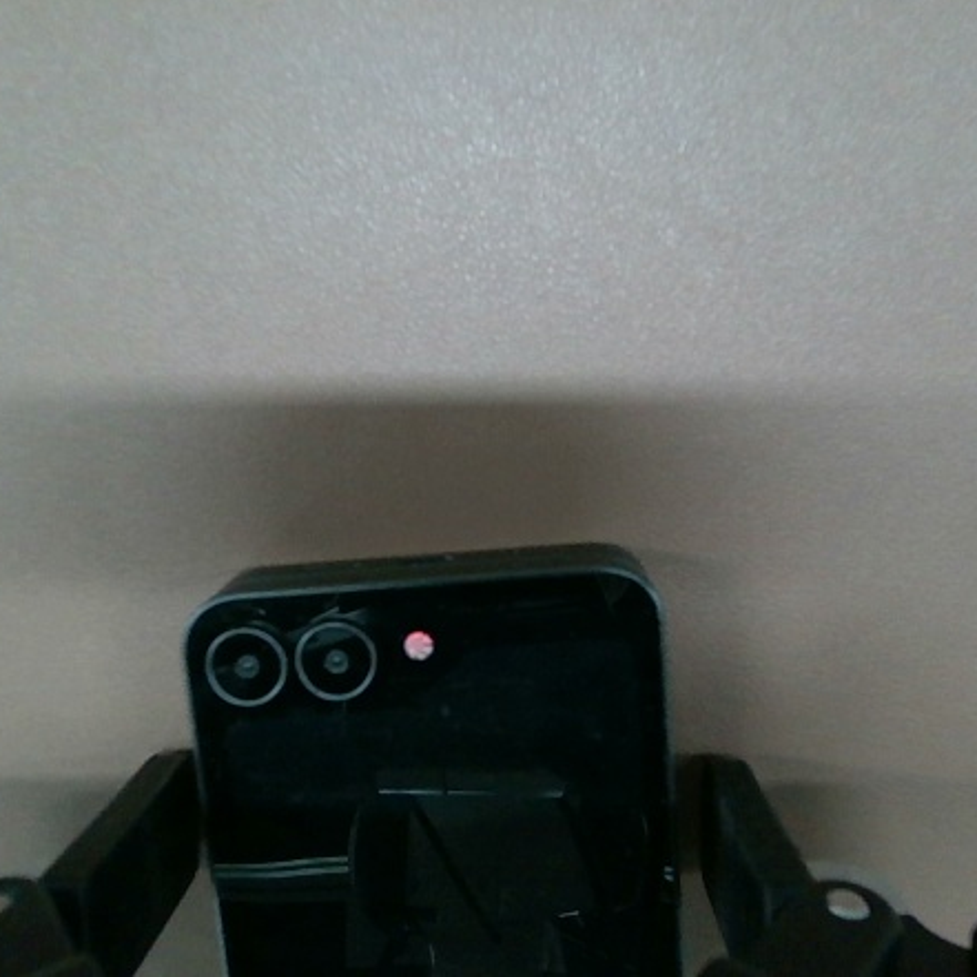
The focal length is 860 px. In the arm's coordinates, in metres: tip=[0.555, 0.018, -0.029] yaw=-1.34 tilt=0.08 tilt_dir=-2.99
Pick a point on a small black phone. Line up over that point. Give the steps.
Small black phone: at (435, 736)
Going straight down, the gripper lands at: (451, 779)
Error right in the picture ≈ 0.000 m
Error up in the picture ≈ 0.027 m
Picture right, in the arm's axes = (cos(yaw), sin(yaw)) = (cos(-1.34), sin(-1.34)) = (0.229, -0.973)
Picture up, in the arm's axes = (-sin(yaw), cos(yaw)) = (0.973, 0.229)
Move = error right × picture right + error up × picture up = 0.000 × (0.229, -0.973) + 0.027 × (0.973, 0.229) = (0.026, 0.006) m
Goal = tip + move = (0.555, 0.018) + (0.026, 0.006) = (0.581, 0.024) m
Length of the move = √(0.026² + 0.006²) = 0.027 m
Already lined up (within 0.02 m)? 0.027 ≥ 0.02, so no
